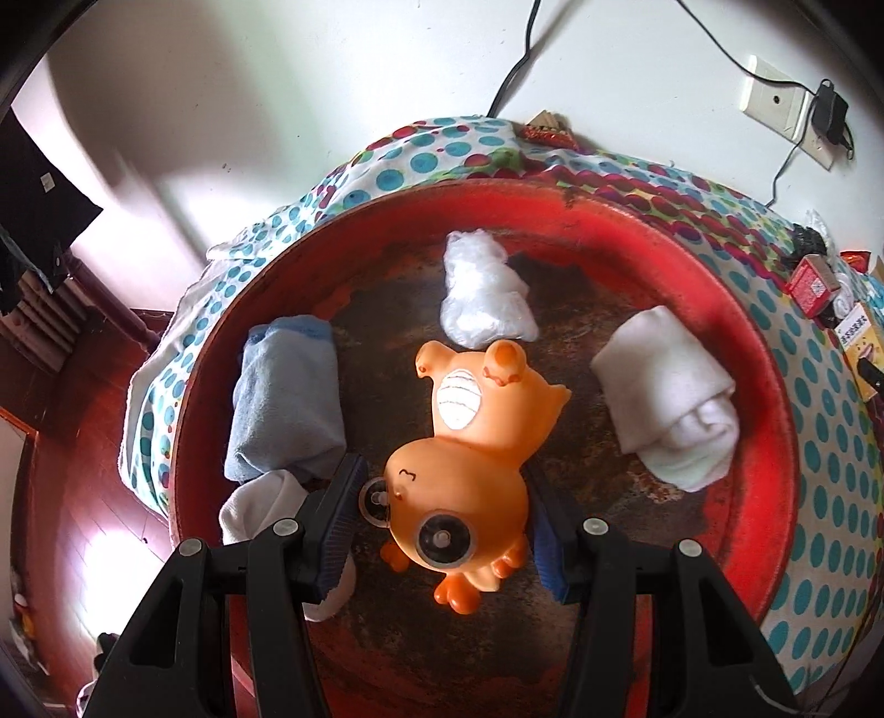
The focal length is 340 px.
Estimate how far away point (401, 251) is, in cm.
22.5
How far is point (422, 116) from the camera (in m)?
0.325
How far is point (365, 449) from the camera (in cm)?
16.3
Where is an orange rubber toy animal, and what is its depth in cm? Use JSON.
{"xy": [456, 500], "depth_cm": 8.6}
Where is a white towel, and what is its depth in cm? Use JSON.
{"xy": [667, 390], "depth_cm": 11.7}
